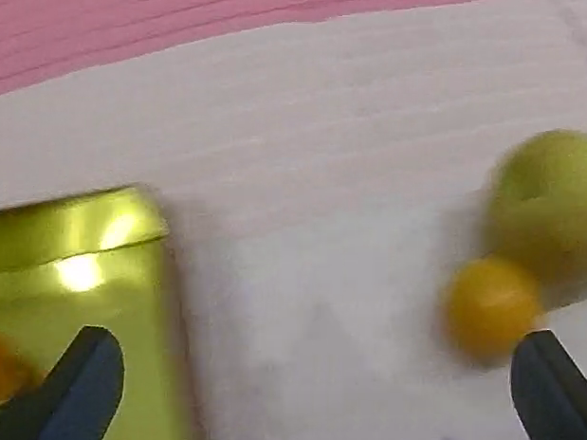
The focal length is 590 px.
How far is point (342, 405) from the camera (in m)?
0.211
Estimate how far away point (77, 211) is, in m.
0.223
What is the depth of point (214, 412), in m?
0.210
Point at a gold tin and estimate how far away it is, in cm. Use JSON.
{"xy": [35, 273], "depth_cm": 24.4}
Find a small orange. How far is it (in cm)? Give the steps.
Location: (493, 307)
Opposite edges: (456, 344), (524, 268)
Span in the image = sqrt((524 - 456)**2 + (344 - 268)**2) = 102 px
Actual span ~ 3.8 cm
Depth = focal length * actual span / span in the image = 590 * 3.8 / 102 = 22.0 cm
